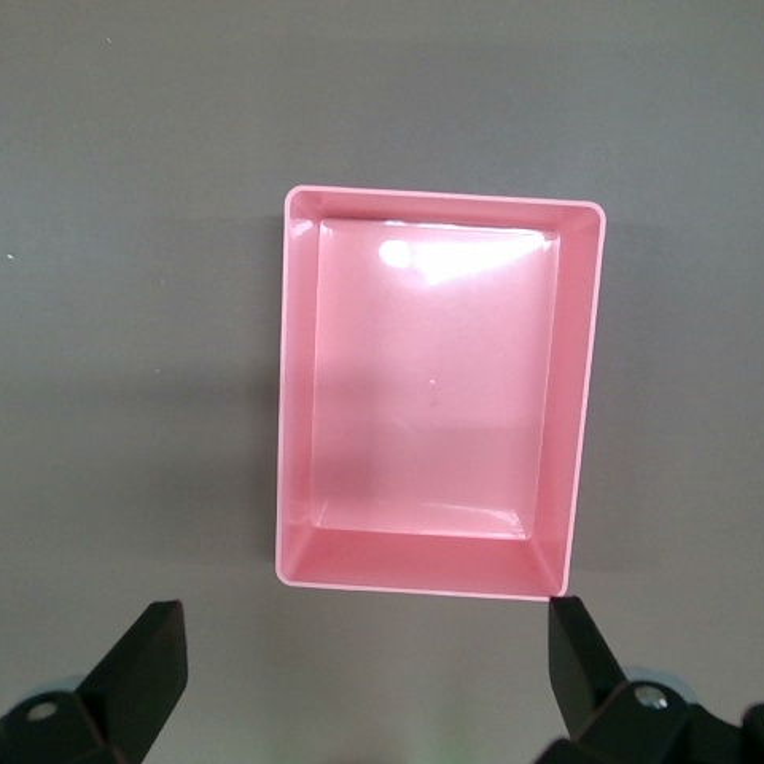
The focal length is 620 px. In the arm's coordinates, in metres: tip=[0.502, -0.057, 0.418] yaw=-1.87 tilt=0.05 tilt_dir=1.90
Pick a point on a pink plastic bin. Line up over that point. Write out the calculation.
Pink plastic bin: pixel (438, 333)
Spot straight below the gripper: (410, 382)
Gap right in the picture ≈ 0.026 m
Gap up in the picture ≈ 0.047 m
Picture right, in the arm's axes = (cos(yaw), sin(yaw)) = (cos(-1.87), sin(-1.87)) = (-0.295, -0.956)
Picture up, in the arm's axes = (-sin(yaw), cos(yaw)) = (0.956, -0.295)
Move = gap right * picture right + gap up * picture up = 0.026 * (-0.295, -0.956) + 0.047 * (0.956, -0.295) = (0.037, -0.039) m
Target = tip + move = (0.502, -0.057) + (0.037, -0.039) = (0.539, -0.096) m
Distance to move = sqrt(0.037^2 + (-0.039)^2) = 0.054 m
Already lined up (within 0.02 m)? 0.054 >= 0.02, so no
